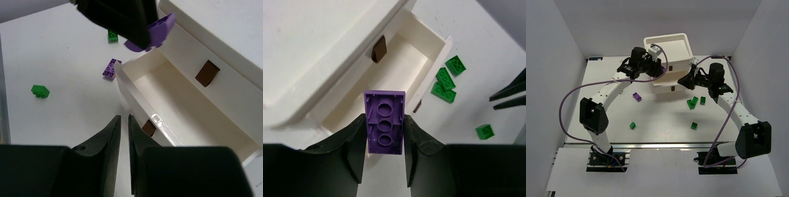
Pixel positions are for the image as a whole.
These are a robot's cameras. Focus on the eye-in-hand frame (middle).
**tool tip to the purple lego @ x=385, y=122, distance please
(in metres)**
0.009m

